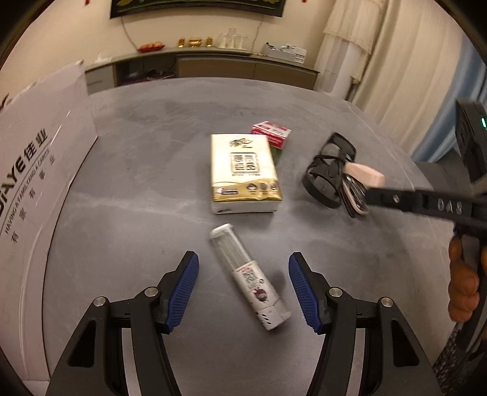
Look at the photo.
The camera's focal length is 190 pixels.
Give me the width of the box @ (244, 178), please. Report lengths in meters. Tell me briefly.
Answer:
Edge to edge, the box @ (244, 178) spans 0.052 meters.
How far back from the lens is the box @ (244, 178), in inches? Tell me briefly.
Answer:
The box @ (244, 178) appears at a camera distance of 5.6 inches.
